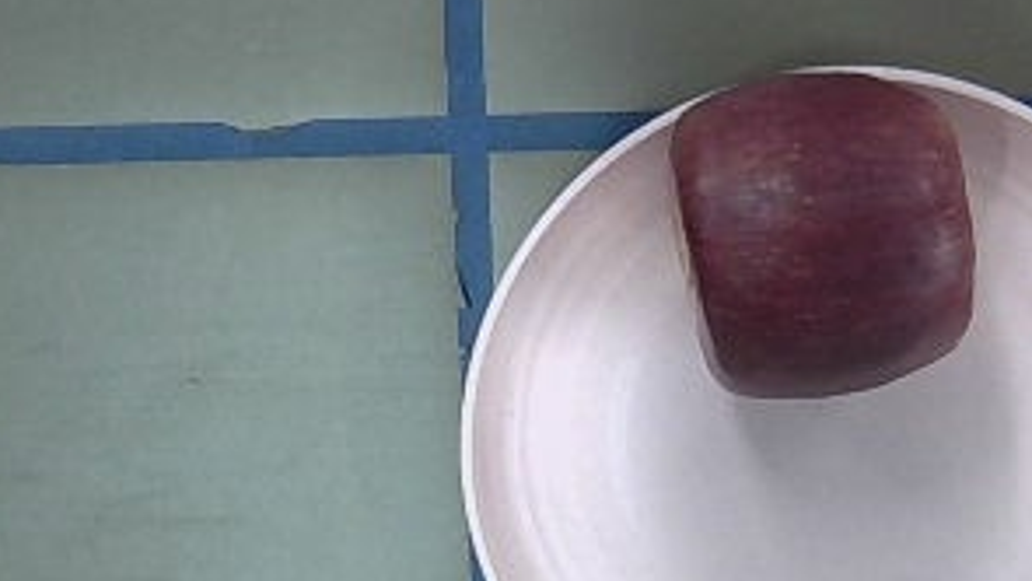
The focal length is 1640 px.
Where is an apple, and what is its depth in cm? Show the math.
Position in the image: (816, 176)
Edge pixels: (801, 76), (854, 390)
Apparent size = sqrt((854 - 801)**2 + (390 - 76)**2) = 318 px
Real size ~ 7.2 cm
Depth = focal length * real size / apparent size = 1640 * 7.2 / 318 = 37.1 cm
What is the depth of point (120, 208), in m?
0.436
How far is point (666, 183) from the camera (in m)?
0.417
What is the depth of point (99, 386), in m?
0.448
